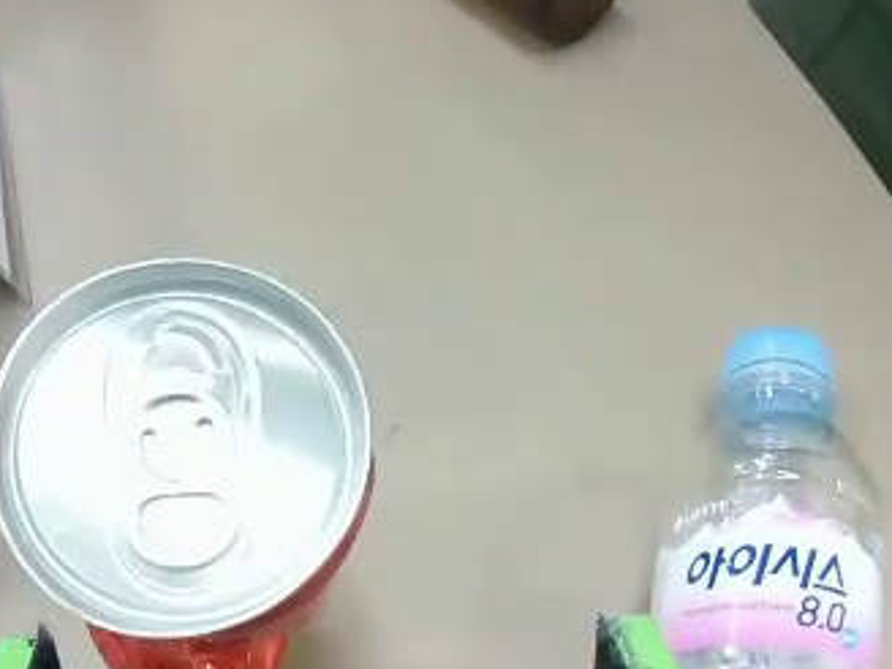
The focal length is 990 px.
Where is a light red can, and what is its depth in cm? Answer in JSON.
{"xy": [180, 417], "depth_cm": 12.9}
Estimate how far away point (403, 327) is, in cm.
28.0
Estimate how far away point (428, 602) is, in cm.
23.7
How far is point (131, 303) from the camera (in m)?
0.136
